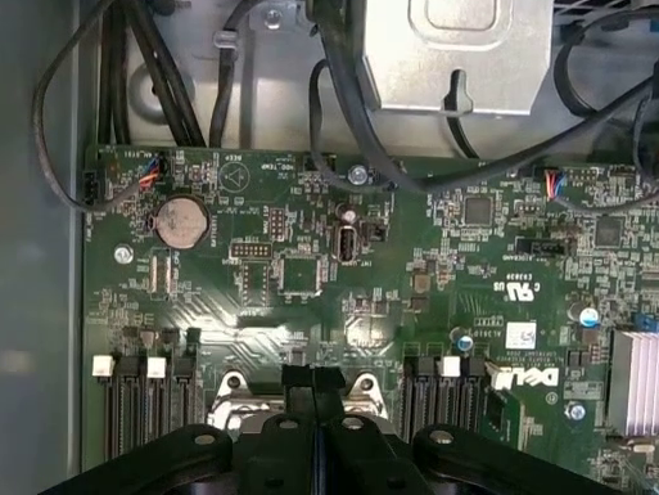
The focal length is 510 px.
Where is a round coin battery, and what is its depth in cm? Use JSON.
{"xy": [180, 223], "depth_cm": 20.4}
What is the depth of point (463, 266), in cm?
21.7
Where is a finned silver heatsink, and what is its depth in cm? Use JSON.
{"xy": [649, 382], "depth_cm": 21.4}
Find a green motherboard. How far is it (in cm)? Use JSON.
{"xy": [297, 264], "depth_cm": 21.3}
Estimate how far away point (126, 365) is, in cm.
19.5
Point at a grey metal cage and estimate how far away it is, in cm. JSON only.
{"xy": [451, 8], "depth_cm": 12.7}
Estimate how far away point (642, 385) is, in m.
0.214
